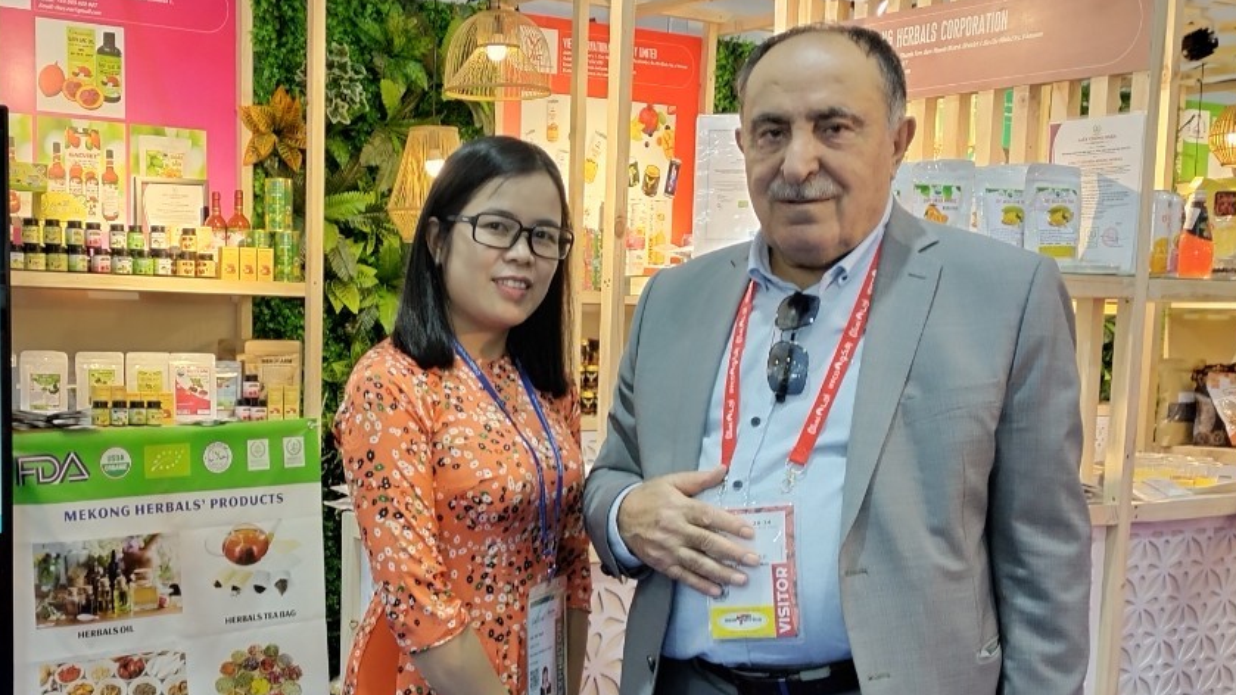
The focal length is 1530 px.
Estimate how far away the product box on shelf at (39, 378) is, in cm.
560.5
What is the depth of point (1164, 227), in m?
3.582
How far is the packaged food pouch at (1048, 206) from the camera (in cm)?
322.1
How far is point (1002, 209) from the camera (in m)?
3.160
